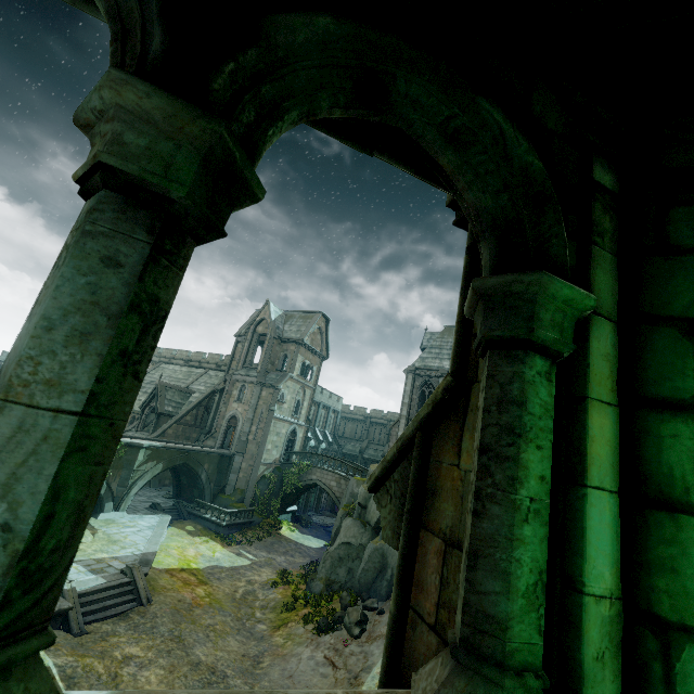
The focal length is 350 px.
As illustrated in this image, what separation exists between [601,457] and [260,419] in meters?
36.4

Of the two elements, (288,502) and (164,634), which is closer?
(164,634)

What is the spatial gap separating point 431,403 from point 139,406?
42035 mm

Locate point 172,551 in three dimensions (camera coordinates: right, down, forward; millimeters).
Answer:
(-11269, 13235, 22469)

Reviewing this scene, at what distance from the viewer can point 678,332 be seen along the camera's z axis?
129 centimetres

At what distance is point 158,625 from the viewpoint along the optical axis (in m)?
14.4

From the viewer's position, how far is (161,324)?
2.96 feet

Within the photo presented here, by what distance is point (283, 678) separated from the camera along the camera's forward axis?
13.4 meters

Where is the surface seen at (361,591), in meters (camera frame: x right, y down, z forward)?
(0.77, 12.88, 18.28)

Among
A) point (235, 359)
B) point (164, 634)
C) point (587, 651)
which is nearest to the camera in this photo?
point (587, 651)

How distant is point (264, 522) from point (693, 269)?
3590 cm

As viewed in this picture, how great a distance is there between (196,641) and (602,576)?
1859 cm

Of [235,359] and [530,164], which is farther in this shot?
[235,359]

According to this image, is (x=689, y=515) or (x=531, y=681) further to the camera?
(x=689, y=515)

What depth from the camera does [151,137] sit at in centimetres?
85

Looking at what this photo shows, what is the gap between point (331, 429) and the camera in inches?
2068

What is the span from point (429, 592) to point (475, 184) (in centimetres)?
172

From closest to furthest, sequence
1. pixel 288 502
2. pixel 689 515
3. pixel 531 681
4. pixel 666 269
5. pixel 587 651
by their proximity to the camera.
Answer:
pixel 531 681 < pixel 587 651 < pixel 689 515 < pixel 666 269 < pixel 288 502

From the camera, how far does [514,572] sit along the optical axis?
1029 millimetres

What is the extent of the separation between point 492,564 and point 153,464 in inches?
1204

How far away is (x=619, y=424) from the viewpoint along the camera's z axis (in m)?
1.27

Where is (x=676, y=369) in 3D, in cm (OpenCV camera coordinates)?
(119, 8, 126)

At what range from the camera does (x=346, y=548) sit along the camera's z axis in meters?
21.6
